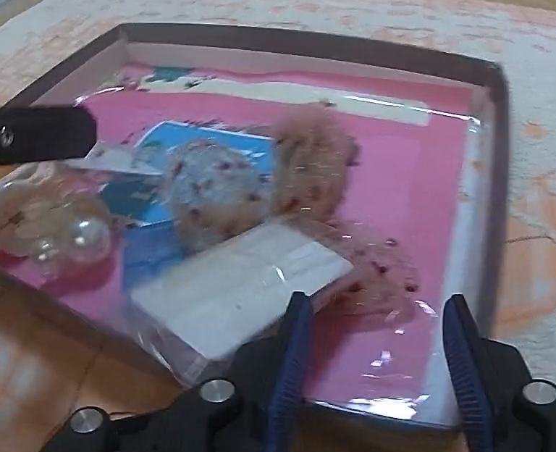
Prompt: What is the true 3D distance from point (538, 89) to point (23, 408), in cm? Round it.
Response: 36 cm or so.

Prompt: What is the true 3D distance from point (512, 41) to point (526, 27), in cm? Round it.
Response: 7 cm or so.

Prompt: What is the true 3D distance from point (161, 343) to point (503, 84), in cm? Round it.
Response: 22 cm or so.

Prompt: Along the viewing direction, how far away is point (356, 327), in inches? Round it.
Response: Close to 6 in.

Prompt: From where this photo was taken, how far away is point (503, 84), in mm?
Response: The camera is 218 mm from point (503, 84).

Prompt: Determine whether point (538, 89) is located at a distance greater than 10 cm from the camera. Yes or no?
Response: yes

